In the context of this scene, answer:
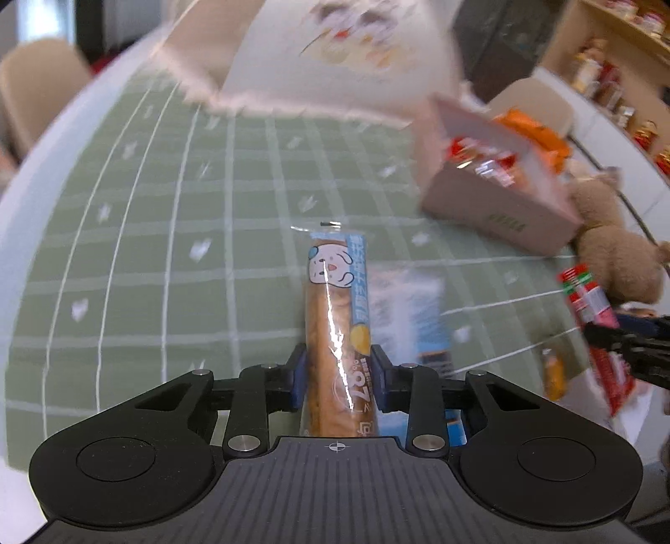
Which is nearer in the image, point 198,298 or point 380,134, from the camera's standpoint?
point 198,298

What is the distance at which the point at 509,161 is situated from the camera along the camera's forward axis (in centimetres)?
35.4

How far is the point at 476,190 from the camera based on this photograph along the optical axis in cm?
27.9

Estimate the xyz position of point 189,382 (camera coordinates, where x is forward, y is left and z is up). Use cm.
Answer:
(8.3, 4.4, -3.1)

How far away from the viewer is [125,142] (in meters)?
0.276

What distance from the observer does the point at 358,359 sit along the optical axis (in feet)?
0.449

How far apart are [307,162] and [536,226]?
263 millimetres

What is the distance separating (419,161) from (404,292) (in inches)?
7.47

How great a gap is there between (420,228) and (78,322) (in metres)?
0.304

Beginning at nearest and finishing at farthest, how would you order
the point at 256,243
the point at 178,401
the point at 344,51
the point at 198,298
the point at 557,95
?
the point at 178,401
the point at 198,298
the point at 256,243
the point at 344,51
the point at 557,95

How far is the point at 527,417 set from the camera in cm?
6.2

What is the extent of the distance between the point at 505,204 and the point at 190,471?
332mm

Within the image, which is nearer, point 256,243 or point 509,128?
point 256,243

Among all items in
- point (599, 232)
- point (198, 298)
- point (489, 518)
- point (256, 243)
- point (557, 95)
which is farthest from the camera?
point (557, 95)

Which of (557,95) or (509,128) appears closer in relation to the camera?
(509,128)

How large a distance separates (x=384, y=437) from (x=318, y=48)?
18.04 inches

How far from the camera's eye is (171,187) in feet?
0.829

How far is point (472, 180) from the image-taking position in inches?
10.71

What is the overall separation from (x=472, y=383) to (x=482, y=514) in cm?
5.0

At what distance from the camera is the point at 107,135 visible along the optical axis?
28.0 centimetres

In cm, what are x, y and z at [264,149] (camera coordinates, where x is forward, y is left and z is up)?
(31.2, 7.7, 13.7)

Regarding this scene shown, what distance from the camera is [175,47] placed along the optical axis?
46.4cm

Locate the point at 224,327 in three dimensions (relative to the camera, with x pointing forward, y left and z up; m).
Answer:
(0.194, 0.073, -0.033)
